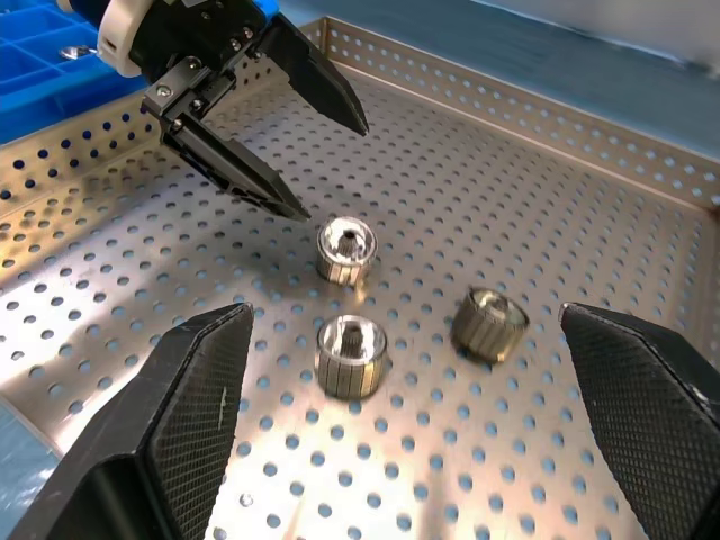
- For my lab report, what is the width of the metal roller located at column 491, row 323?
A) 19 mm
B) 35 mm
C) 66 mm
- B
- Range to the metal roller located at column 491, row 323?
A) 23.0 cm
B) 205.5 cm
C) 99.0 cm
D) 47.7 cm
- A
